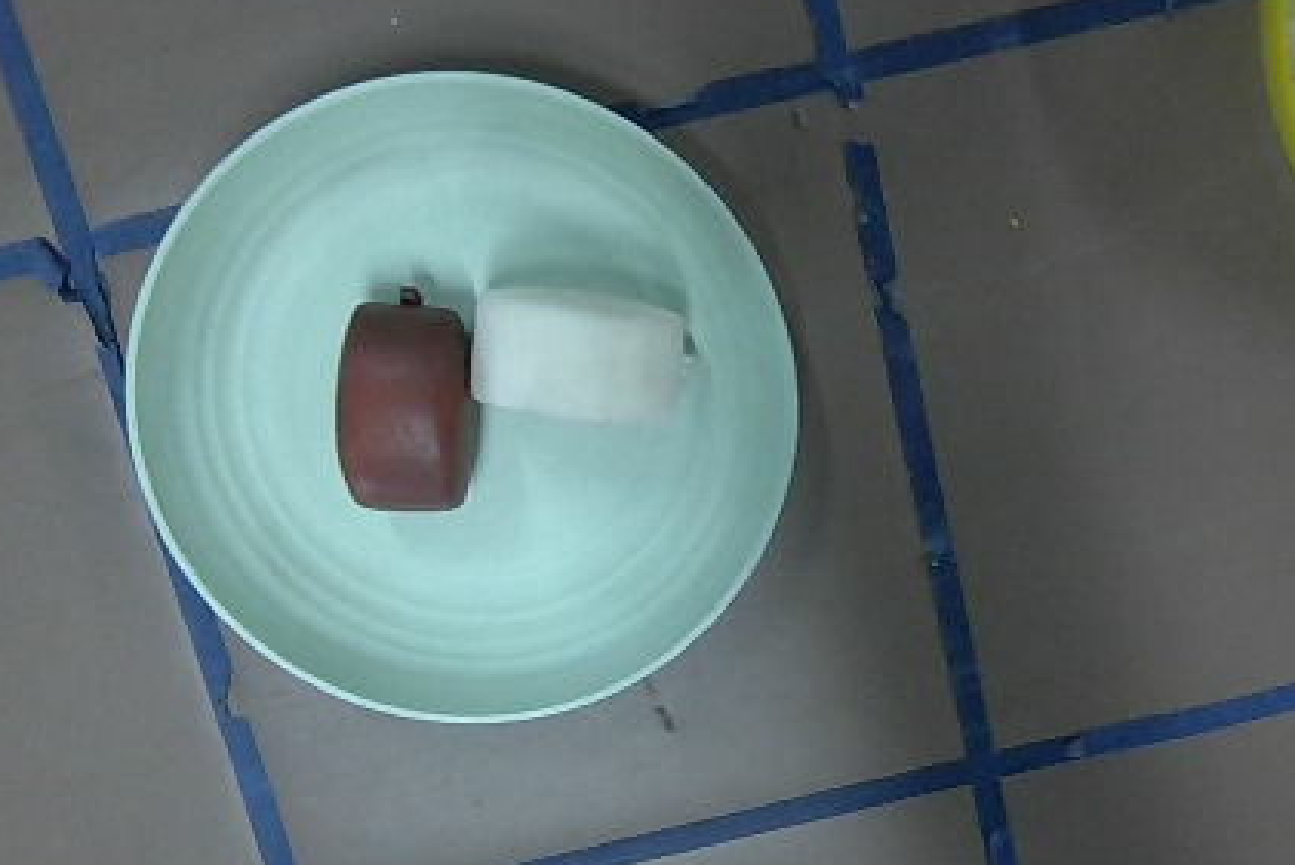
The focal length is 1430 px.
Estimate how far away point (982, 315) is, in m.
0.461
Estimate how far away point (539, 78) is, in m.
0.436
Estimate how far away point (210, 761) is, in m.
0.477
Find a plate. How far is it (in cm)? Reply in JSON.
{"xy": [598, 543], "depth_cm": 46.1}
